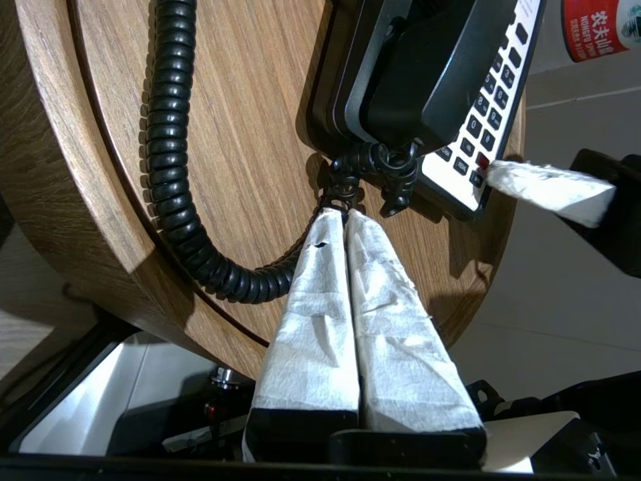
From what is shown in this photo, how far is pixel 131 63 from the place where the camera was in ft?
0.529

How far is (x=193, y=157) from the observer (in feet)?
0.615

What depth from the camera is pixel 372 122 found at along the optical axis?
210mm

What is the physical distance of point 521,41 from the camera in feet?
0.957

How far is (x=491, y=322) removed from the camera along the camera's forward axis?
1.063m

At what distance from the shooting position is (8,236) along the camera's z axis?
65.3 centimetres

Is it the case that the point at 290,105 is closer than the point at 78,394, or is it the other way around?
the point at 290,105

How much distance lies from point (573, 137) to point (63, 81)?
1.068 meters

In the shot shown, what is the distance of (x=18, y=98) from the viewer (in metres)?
0.155

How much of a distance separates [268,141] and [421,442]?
0.174 metres

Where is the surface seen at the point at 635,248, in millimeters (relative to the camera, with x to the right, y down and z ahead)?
(179, 4, 252)

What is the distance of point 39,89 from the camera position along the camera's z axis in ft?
0.452

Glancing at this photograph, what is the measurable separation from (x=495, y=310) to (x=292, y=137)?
969 mm

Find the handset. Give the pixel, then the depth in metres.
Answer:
(429, 74), 0.197 metres

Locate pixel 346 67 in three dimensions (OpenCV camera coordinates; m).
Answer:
(0.012, -0.082, 0.206)

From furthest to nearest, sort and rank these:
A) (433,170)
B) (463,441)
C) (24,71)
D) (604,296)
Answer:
(604,296) → (433,170) → (24,71) → (463,441)

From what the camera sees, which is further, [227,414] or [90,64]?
[227,414]

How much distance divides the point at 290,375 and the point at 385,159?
0.508ft
